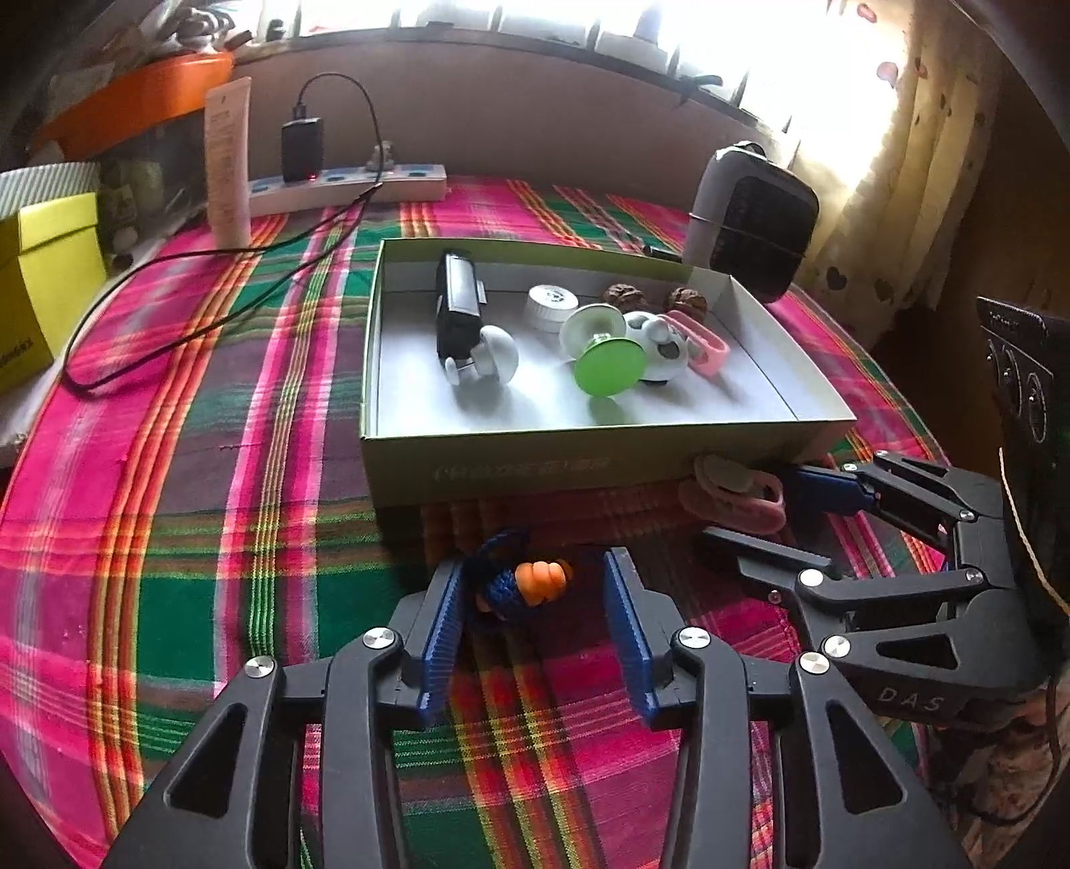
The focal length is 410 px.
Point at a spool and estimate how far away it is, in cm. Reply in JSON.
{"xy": [602, 355], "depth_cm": 16.9}
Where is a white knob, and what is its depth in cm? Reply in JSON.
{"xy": [498, 355], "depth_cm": 16.4}
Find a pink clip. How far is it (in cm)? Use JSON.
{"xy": [705, 345], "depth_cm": 21.3}
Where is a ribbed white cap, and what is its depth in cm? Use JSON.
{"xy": [552, 305], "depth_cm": 19.9}
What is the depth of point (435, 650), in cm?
7.6
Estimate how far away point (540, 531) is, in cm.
14.1
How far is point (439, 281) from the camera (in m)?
0.195
